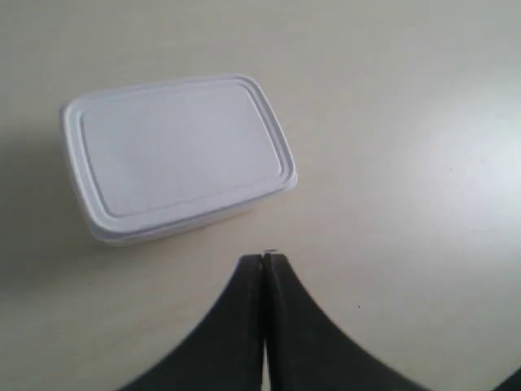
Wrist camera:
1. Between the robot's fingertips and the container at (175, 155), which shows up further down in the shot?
The robot's fingertips
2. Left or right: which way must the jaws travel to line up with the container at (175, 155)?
Left
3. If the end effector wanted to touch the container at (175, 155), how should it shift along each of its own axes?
7.3 centimeters to the left, 3.1 centimeters down and 22.5 centimeters forward
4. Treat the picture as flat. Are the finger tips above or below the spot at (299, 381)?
Above
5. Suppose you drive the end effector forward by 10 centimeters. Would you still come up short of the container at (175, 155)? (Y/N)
Y
